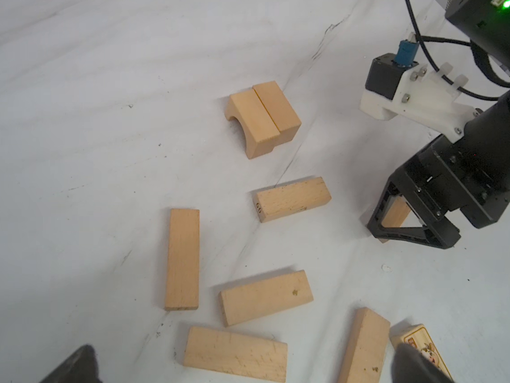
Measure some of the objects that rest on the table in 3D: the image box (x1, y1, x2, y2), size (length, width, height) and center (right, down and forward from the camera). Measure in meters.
1. wooden arch block: [225, 89, 280, 159]; [0.060, 0.032, 0.030]; [-0.005, -0.062, 0.315] m

